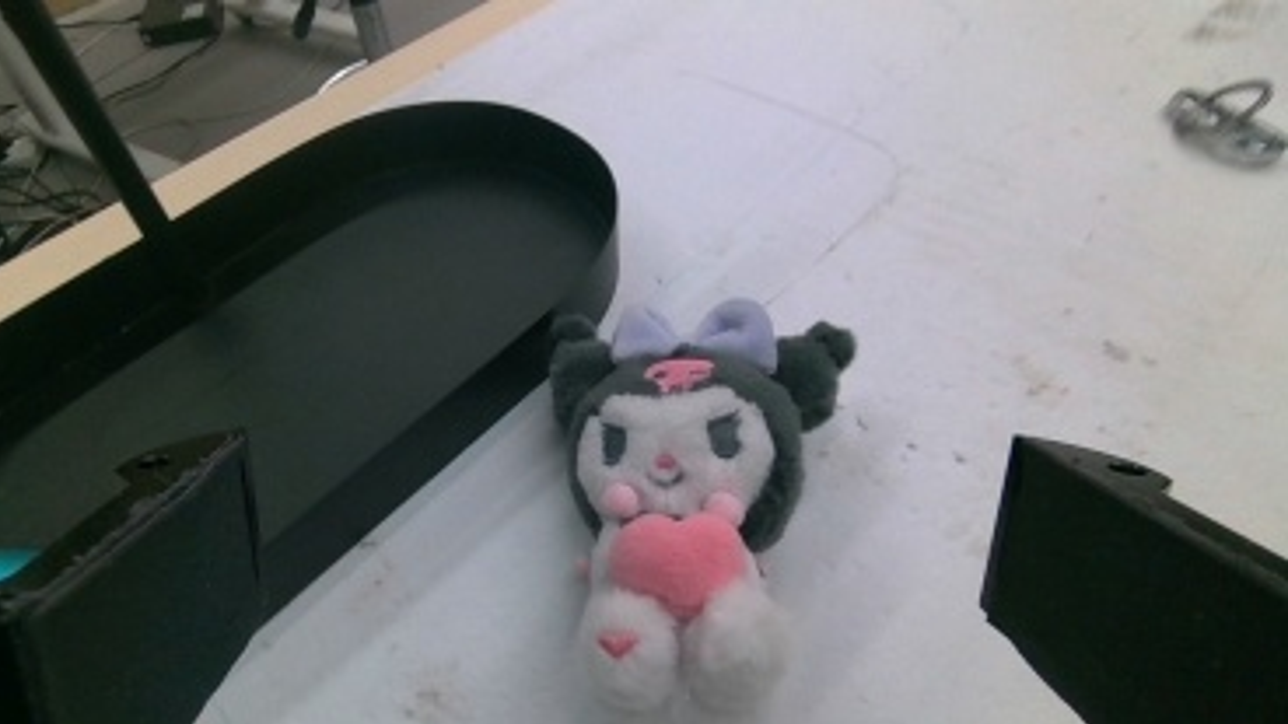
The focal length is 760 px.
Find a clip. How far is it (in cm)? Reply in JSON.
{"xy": [1219, 131], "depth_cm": 31.1}
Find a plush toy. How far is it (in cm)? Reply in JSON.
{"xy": [687, 414], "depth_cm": 19.0}
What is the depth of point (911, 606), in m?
0.21
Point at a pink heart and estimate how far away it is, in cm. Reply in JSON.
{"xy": [677, 557], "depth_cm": 16.7}
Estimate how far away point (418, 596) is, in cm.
22.8
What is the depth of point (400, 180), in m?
0.35
